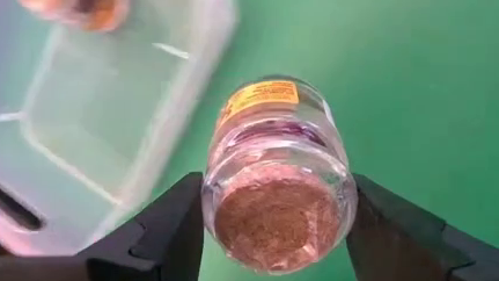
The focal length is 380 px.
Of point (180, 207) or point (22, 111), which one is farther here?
point (22, 111)

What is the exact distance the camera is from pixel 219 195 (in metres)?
0.096

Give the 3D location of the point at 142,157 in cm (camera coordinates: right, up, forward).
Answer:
(-8.0, -1.2, 27.4)

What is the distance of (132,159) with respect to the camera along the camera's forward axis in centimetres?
27.8

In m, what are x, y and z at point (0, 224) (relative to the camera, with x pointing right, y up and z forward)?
(-0.182, -0.061, 0.264)

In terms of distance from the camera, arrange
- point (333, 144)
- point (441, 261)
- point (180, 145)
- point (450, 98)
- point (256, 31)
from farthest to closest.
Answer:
point (180, 145) > point (256, 31) > point (450, 98) > point (333, 144) > point (441, 261)

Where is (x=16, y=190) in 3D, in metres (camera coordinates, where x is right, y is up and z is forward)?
(-0.177, -0.038, 0.275)

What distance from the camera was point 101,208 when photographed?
0.284 metres

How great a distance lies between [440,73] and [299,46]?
0.082m

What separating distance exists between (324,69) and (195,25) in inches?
3.55

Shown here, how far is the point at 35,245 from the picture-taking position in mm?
258

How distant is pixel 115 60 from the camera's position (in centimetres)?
26.7

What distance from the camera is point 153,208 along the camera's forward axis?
0.080 meters

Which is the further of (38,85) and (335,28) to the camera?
(38,85)

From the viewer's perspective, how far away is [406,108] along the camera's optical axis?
22.5 centimetres

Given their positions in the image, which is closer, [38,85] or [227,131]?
[227,131]

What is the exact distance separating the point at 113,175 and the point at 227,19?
147 mm

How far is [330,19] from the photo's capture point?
0.227 metres

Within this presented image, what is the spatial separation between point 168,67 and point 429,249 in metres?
0.222

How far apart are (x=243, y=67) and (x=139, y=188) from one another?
115mm

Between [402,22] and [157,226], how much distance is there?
198 mm

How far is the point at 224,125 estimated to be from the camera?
118mm

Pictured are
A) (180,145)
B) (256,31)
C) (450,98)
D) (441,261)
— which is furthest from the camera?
(180,145)
